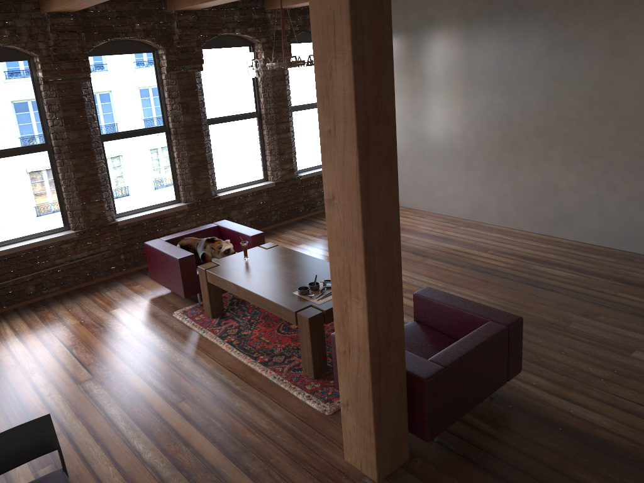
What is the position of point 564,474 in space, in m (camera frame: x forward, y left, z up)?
(3.28, -1.43, -1.53)

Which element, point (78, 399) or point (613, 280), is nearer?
point (78, 399)

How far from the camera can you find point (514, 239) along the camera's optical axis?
23.6 feet

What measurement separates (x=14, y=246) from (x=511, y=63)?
6.32 metres

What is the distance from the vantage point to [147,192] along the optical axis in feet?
23.9

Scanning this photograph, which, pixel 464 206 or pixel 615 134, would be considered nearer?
pixel 615 134

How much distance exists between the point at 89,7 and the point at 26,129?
5.06ft

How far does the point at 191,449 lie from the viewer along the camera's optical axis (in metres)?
3.75

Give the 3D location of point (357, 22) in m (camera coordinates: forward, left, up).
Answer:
(2.63, -0.17, 0.91)

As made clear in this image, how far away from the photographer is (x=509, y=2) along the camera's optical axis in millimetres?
6875

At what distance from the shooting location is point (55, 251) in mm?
6492

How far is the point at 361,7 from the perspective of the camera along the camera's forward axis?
2.63 meters

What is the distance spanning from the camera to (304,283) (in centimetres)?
493

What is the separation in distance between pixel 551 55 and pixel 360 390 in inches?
203

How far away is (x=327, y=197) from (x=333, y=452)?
5.70 ft

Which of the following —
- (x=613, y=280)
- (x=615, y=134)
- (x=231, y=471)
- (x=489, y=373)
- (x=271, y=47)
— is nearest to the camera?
(x=231, y=471)

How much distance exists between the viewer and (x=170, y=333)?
5.40 m

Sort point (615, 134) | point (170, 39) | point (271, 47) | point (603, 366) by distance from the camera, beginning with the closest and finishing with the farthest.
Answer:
point (603, 366) < point (615, 134) < point (170, 39) < point (271, 47)

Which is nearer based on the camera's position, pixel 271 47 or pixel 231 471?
pixel 231 471

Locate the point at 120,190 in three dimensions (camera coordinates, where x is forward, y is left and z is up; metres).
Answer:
(7.06, 2.55, 0.32)

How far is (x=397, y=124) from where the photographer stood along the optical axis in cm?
874

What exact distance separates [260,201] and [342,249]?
536 centimetres

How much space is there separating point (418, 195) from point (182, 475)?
609 cm
